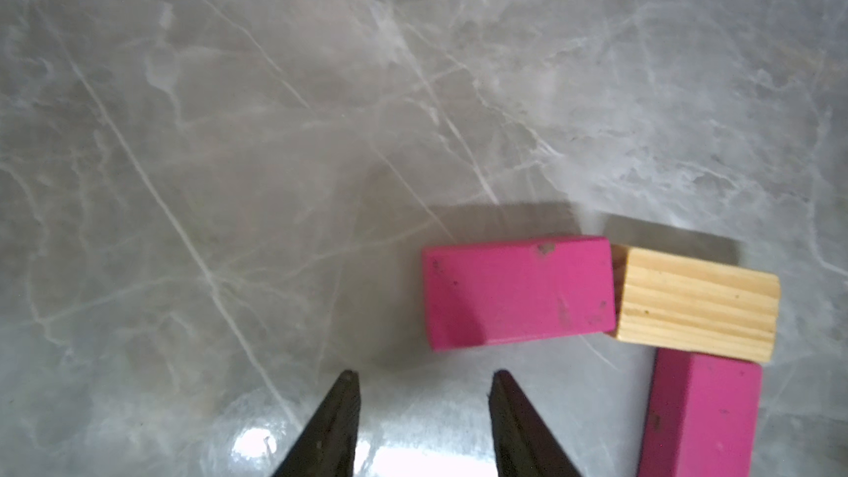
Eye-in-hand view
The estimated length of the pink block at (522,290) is 61 millimeters.
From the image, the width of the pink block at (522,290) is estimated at 29 millimeters.
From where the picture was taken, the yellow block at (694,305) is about 112 millimeters away.
